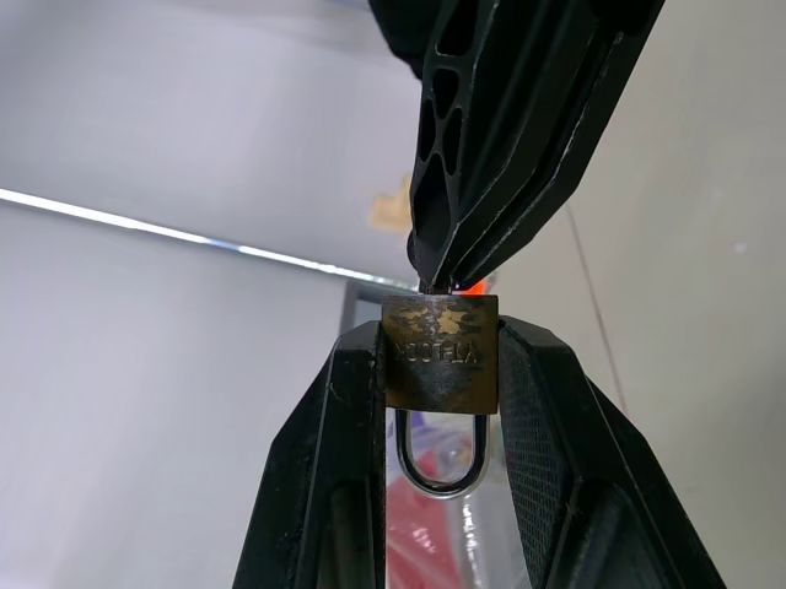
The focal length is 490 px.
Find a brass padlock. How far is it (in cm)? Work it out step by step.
Position in the image: (440, 336)
Endpoints: (438, 411), (440, 294)
Span in pixels = √((440 - 438)² + (411 - 294)²) = 117 px
True span ≈ 2.3 cm
Depth = focal length · true span / span in pixels = 490 · 2.3 / 117 = 9.6 cm
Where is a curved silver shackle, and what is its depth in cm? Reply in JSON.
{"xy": [437, 490], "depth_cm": 11.0}
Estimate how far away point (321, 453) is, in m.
0.062
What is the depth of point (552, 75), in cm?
7.0
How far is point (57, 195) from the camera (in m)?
0.896
